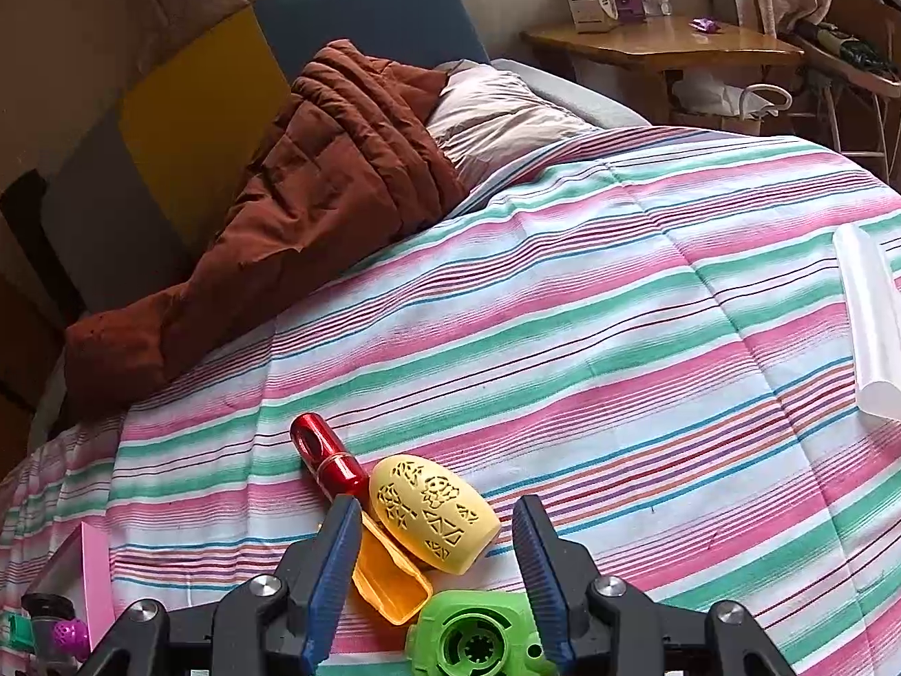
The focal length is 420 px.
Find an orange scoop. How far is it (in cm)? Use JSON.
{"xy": [391, 576], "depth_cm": 18.6}
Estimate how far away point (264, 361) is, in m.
0.335
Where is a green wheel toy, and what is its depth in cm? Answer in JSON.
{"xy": [480, 652], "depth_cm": 14.4}
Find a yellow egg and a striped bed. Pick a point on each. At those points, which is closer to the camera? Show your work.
Yellow egg: at (432, 514), depth ≈ 18.9 cm
Striped bed: at (652, 297), depth ≈ 24.0 cm
Depths: 18.9 < 24.0
Answer: yellow egg
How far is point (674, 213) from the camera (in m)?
0.274
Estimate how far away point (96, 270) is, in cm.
77.2
